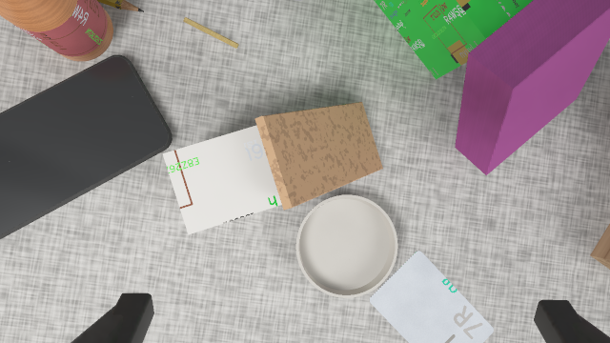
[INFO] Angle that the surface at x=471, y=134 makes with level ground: 90°
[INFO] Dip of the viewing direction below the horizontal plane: 84°
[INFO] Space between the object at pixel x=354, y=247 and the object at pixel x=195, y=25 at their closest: 127 millimetres
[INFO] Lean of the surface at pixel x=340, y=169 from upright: 40°
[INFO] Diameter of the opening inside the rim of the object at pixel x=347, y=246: 70 millimetres
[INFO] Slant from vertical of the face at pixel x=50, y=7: 21°
